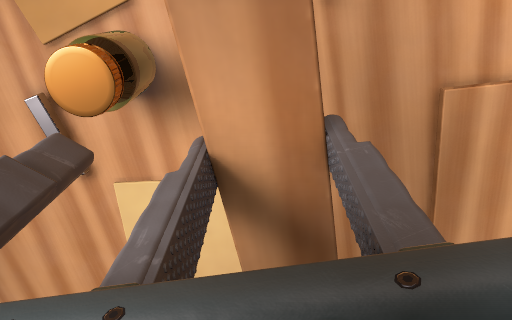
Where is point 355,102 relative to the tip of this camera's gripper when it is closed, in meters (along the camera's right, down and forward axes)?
(0.101, -0.054, 0.187)

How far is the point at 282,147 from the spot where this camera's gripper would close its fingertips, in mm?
27

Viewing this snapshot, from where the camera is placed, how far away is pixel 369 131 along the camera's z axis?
16.03 inches

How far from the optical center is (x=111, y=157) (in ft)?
1.405

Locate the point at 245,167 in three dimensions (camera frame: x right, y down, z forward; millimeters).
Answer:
(-5, 4, 188)

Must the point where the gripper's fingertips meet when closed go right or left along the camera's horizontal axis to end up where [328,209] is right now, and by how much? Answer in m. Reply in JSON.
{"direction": "right", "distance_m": 0.033}

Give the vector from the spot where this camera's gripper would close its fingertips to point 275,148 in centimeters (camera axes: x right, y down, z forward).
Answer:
(0.2, 0.3, -2.6)

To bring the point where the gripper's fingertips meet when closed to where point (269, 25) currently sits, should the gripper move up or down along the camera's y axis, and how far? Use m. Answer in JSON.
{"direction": "up", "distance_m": 0.048}

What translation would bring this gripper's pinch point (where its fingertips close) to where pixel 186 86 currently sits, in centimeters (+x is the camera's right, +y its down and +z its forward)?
(-8.2, -7.1, 18.5)

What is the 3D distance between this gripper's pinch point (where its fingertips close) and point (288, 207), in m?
0.037

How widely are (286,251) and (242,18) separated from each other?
13.4 cm

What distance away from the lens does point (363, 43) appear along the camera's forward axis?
0.371 meters

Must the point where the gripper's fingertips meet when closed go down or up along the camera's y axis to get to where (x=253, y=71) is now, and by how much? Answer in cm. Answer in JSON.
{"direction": "up", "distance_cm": 3.1}

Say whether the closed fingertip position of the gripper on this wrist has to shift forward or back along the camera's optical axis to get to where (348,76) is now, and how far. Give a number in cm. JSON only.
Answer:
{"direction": "forward", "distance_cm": 17.6}

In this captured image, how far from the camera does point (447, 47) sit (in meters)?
0.370

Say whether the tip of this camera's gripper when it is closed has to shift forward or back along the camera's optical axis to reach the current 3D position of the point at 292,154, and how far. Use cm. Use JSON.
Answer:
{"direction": "back", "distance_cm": 2.4}

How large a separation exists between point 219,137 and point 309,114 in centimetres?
4.5

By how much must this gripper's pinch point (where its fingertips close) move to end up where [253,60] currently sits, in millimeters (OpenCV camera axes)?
(-9, -35, -48)

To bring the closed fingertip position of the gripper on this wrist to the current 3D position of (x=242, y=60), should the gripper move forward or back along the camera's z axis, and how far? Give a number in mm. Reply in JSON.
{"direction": "back", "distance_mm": 48}
